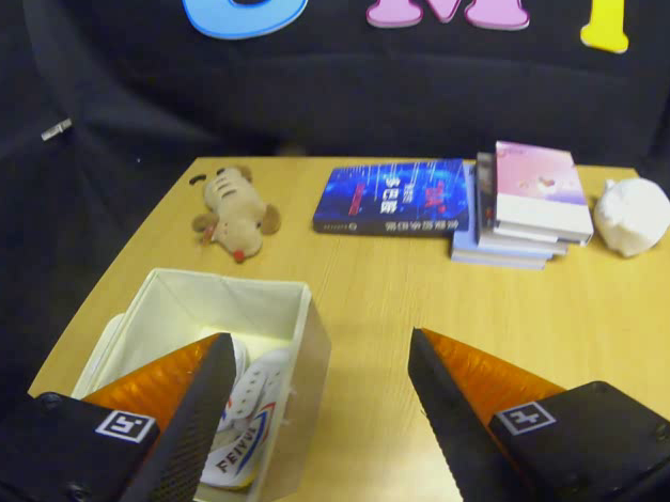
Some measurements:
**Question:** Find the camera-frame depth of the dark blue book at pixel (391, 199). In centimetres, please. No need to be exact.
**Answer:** Depth: 62 cm.

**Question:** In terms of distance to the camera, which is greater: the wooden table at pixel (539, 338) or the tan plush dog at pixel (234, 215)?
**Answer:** The tan plush dog is further away.

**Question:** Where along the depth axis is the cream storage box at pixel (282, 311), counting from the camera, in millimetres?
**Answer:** Somewhere near 385 mm.

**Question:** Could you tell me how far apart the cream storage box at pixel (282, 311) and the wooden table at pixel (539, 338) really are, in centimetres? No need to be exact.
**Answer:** Just about 36 cm.

